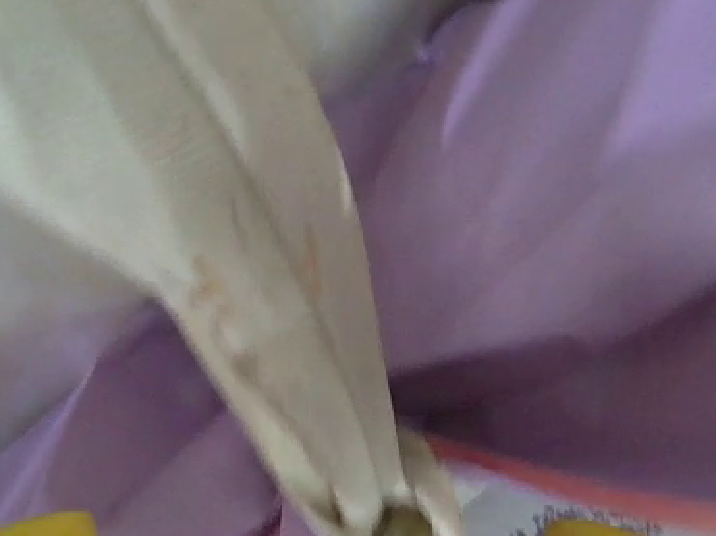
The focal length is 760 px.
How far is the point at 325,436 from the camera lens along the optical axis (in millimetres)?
108

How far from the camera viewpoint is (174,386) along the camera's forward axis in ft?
0.46

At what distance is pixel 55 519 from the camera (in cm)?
8.4

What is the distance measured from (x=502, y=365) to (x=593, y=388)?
0.053 feet

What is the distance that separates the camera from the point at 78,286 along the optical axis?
0.13m

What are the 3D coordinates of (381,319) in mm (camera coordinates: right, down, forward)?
(4, 8, 122)

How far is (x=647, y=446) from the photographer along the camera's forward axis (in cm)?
12.0

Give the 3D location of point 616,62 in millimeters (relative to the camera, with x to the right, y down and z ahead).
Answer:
(36, -29, 108)

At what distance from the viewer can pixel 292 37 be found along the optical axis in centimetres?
12.1

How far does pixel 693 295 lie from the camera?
122mm

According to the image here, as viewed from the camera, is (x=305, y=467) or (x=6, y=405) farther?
(x=6, y=405)

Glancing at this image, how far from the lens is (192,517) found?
4.73 inches

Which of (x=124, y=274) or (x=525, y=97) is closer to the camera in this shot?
(x=525, y=97)

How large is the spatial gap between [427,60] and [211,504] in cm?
8.3

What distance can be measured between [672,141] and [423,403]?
0.192 feet

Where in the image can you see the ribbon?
(257,267)

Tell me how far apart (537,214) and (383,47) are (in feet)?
0.15
